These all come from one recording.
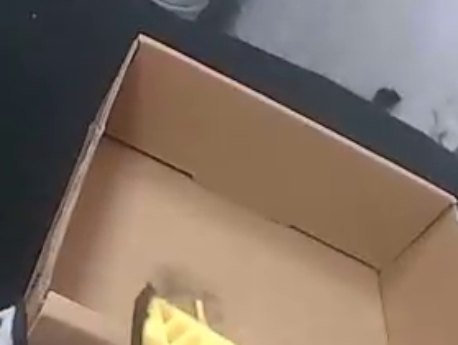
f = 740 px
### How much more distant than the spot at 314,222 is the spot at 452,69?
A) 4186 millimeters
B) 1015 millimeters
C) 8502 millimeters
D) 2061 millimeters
B)

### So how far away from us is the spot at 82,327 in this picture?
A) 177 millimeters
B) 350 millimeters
A)

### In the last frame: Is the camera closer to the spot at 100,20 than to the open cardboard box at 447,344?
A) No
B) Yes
A)

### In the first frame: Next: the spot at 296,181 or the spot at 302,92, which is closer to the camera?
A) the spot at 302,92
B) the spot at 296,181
B)

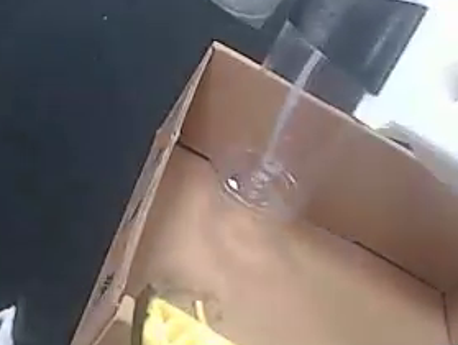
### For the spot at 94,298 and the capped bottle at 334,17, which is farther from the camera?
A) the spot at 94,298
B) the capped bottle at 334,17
A)

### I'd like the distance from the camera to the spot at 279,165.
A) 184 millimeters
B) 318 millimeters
B)

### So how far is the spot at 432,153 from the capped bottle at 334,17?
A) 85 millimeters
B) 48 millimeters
B)

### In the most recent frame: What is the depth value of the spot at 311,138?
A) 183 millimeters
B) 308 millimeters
B)

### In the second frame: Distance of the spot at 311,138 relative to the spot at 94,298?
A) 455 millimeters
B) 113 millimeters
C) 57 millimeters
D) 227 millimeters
B)

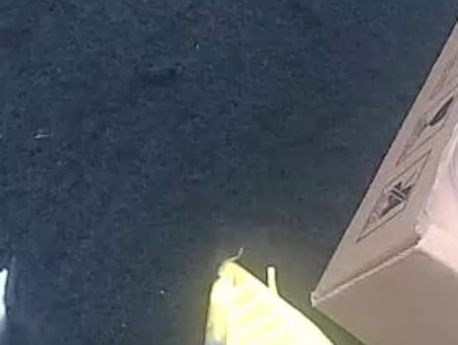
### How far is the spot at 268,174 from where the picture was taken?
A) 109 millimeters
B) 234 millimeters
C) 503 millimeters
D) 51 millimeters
B)

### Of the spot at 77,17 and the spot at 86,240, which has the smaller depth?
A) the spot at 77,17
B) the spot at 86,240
B)

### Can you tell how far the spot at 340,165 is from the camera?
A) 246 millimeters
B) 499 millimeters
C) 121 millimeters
A)

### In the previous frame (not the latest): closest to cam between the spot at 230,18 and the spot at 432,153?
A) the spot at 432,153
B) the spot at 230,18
A)

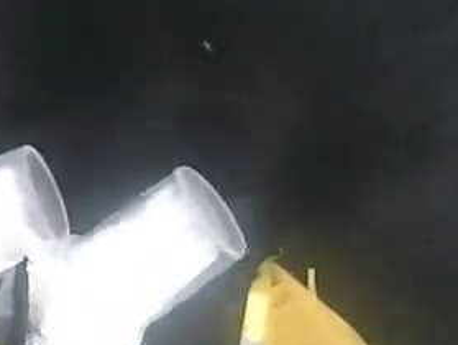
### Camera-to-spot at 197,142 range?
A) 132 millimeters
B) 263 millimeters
A)

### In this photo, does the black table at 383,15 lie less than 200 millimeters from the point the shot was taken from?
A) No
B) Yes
B)

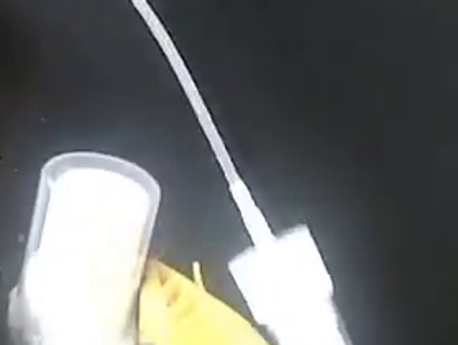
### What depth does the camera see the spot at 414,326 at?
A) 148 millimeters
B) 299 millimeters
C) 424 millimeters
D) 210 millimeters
D)

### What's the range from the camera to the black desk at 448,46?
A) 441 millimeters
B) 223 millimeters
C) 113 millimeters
B)

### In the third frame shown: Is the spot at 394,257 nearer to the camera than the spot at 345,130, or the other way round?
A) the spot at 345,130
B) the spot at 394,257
B)

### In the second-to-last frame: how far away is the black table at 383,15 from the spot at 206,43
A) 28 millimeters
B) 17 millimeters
A)

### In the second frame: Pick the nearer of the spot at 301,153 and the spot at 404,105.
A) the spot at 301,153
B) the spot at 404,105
B)

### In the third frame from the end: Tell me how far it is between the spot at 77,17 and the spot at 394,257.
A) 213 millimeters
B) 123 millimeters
B)

